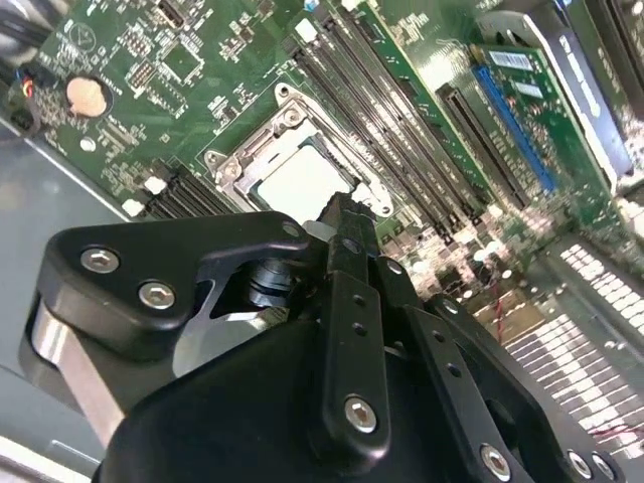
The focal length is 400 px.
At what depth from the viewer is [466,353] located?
104 millimetres

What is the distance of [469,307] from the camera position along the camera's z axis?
0.282m

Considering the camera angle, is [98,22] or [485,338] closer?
[485,338]

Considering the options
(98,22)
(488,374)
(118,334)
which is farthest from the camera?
(98,22)

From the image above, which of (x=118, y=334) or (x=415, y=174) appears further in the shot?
(x=415, y=174)

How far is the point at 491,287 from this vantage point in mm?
278

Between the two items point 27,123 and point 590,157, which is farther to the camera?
point 27,123

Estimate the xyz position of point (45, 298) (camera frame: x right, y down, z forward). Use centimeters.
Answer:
(-4.7, 1.0, 6.8)

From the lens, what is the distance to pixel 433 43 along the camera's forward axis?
0.206 m

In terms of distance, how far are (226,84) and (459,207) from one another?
15.4 cm

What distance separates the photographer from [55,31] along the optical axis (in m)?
0.196

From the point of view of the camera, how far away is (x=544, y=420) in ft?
0.276

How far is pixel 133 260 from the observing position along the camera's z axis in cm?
7.4

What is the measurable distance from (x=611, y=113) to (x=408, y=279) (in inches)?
4.56

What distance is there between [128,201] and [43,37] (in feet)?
0.307

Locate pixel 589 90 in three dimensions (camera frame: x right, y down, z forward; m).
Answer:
(0.104, -0.058, 0.152)

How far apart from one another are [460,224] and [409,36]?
111 mm

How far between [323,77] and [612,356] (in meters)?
0.217

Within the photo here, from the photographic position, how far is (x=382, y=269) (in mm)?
121

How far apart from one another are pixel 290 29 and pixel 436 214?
0.137 metres

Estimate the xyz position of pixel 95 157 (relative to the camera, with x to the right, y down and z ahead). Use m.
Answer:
(-0.129, -0.047, 0.228)

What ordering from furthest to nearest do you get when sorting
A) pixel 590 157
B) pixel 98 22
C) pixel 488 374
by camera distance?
pixel 98 22 → pixel 590 157 → pixel 488 374

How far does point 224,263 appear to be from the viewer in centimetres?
9.2
